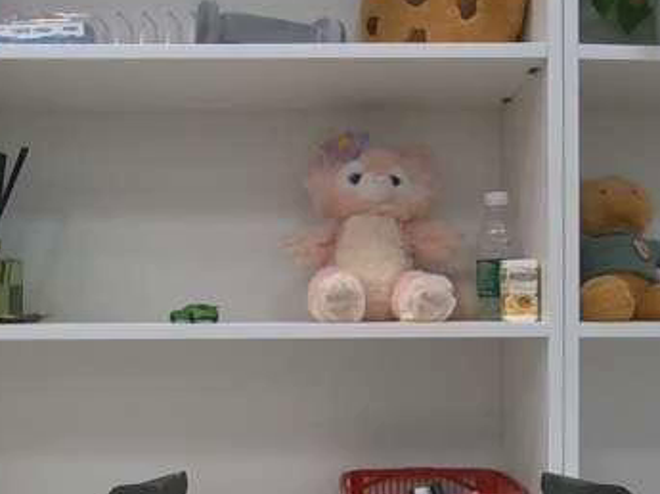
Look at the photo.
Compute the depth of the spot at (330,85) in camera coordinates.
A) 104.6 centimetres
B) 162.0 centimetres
A
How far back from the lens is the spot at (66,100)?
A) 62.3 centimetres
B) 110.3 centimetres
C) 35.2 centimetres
B
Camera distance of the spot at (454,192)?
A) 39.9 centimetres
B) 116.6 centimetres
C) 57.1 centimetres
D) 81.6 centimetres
B
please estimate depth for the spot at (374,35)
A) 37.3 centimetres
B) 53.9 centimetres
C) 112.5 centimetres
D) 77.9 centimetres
C
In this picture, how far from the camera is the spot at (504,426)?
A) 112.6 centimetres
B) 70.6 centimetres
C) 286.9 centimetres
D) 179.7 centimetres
A
